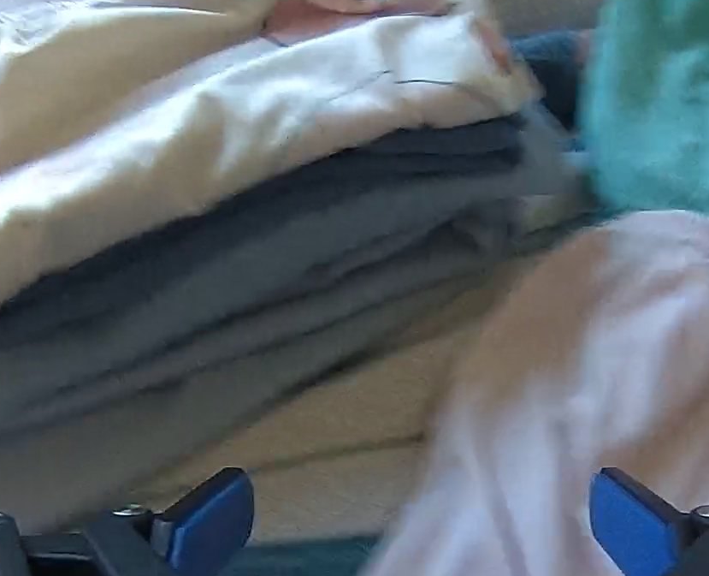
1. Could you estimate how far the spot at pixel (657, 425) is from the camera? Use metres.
0.192 metres
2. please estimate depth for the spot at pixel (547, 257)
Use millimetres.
242 millimetres
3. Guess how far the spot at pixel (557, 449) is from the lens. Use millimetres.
188 millimetres
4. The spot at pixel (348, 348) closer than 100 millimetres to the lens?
no
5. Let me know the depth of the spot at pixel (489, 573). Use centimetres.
17.2 centimetres
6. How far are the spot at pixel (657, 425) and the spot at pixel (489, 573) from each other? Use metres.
0.075 metres
